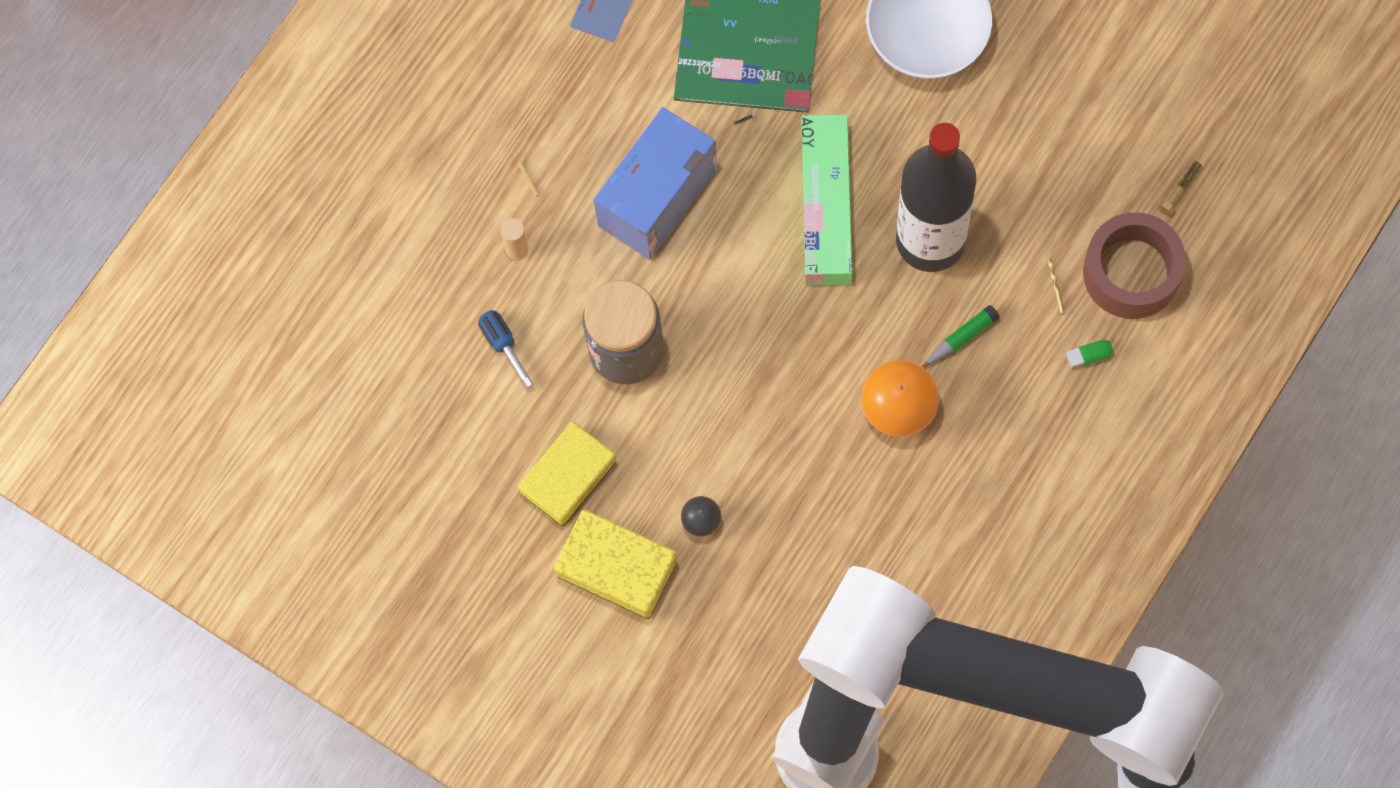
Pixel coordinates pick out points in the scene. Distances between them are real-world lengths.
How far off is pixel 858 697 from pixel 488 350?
89.1 centimetres

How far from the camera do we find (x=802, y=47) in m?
3.274

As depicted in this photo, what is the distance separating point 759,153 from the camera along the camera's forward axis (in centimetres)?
325.1

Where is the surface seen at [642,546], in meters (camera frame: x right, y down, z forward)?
(-0.060, 0.158, 3.087)

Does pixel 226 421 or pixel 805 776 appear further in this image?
pixel 226 421

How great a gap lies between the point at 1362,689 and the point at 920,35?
1.064m

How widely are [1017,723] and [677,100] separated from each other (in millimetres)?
778

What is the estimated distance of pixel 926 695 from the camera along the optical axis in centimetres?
307.5

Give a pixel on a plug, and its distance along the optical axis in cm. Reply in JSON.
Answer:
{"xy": [1090, 353], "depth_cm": 315.7}

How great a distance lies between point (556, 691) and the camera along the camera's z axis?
3087 millimetres

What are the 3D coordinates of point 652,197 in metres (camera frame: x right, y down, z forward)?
(-0.050, -0.208, 3.149)

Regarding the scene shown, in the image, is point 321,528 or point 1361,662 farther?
point 1361,662

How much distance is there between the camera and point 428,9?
3.312m

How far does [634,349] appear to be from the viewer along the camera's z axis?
3077 mm

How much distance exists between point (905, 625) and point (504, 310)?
93.5 centimetres

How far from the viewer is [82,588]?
3.813 m

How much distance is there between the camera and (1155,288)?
3143 millimetres
